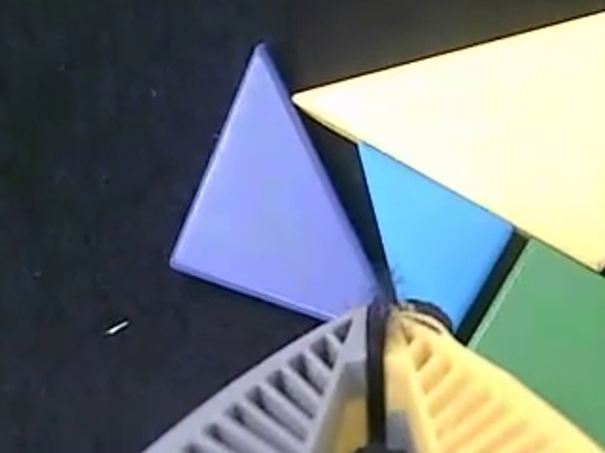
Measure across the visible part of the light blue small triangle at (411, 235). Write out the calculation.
Actual size ≈ 1.9 cm
Opposite edges: (391, 273), (439, 186)
Apparent size = √((439 − 391)² + (273 − 186)²) = 99 px
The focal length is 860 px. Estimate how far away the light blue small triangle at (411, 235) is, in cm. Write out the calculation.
Depth = focal length × actual size / apparent size = 860 × 1.9 / 99 = 16.5 cm
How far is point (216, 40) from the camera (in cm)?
18.6
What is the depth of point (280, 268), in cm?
15.9
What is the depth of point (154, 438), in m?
0.16
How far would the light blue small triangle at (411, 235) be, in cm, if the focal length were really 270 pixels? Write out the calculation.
Depth = focal length × actual size / apparent size = 270 × 1.9 / 99 = 5.2 cm
